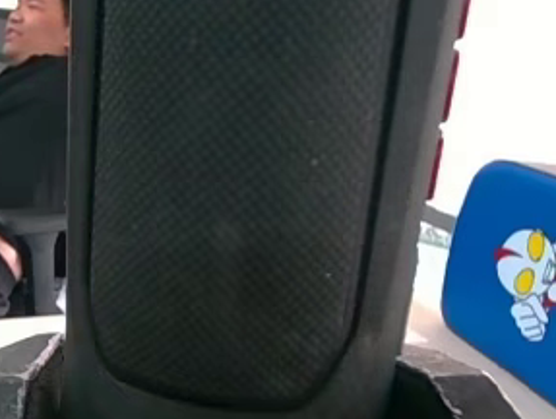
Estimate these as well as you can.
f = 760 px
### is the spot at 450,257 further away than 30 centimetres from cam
Yes

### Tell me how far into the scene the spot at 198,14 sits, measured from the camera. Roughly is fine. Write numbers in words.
Six centimetres

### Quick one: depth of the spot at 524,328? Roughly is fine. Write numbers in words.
Seventy-two centimetres

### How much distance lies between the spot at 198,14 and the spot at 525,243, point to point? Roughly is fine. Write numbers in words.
Seventy-two centimetres

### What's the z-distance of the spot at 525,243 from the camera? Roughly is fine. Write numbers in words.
Seventy-four centimetres

